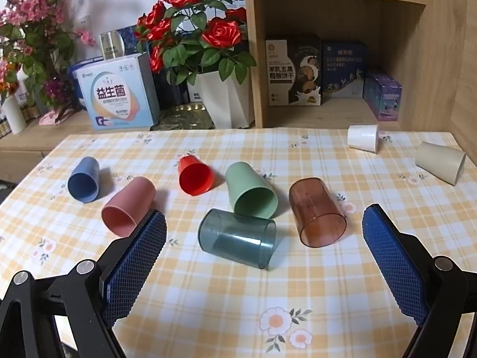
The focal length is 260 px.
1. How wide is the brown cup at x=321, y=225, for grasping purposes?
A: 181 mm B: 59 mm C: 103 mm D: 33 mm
B
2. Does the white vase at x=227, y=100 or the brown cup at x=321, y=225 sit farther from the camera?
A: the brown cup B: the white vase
B
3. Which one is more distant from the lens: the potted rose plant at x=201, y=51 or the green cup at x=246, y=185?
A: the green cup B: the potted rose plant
B
